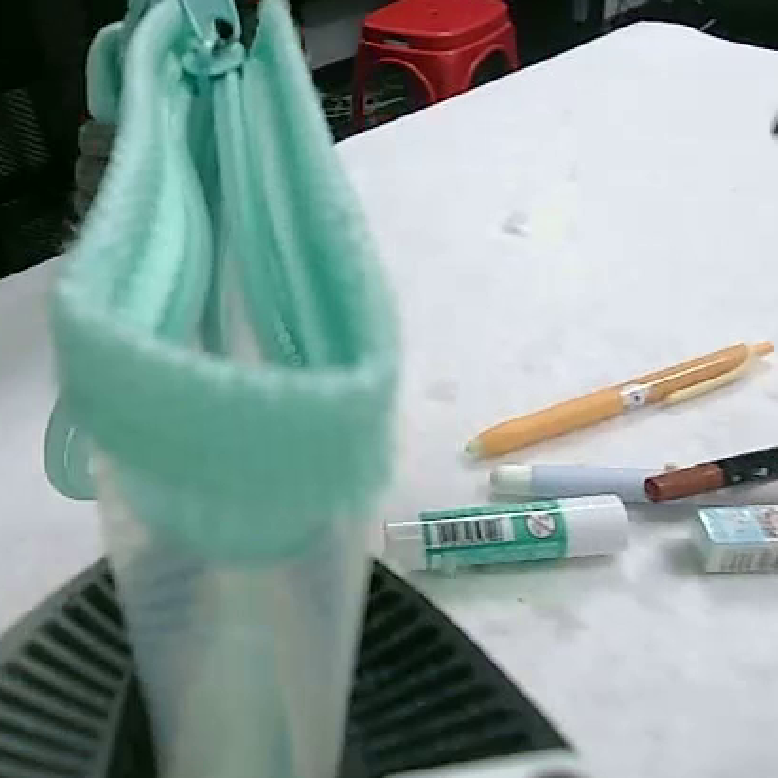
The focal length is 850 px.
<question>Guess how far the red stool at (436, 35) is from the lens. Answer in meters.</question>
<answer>1.80 meters.</answer>
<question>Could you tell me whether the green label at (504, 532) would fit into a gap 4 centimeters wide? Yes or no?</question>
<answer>Yes.</answer>
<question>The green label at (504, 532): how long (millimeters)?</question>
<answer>48 millimeters.</answer>
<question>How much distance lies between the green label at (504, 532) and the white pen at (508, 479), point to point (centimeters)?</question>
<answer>3 centimeters.</answer>
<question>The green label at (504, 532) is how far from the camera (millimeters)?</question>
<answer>291 millimeters.</answer>
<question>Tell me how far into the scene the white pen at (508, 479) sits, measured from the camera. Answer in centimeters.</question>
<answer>32 centimeters.</answer>
